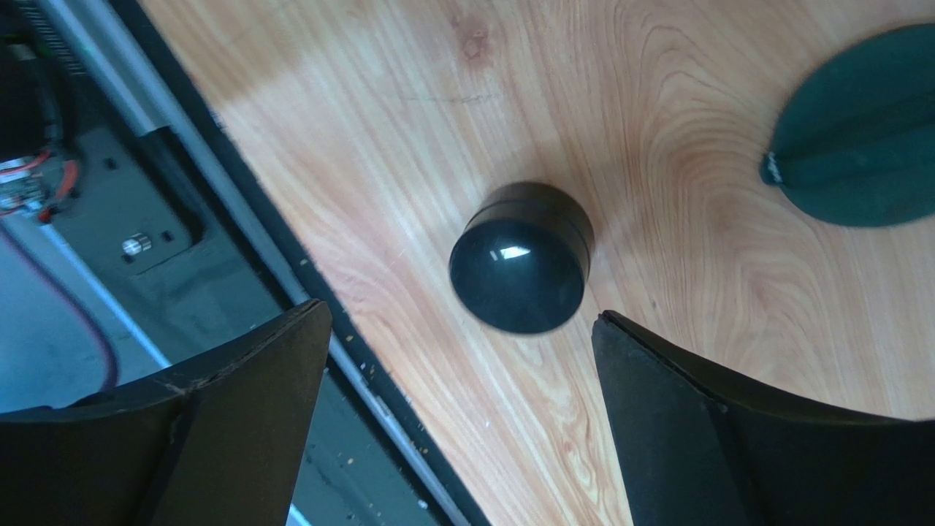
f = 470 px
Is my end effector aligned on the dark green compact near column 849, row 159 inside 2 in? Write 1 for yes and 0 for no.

0

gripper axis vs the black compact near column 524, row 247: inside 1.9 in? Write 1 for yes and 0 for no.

1

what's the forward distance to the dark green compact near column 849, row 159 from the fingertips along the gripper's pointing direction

approx. 0.7 in

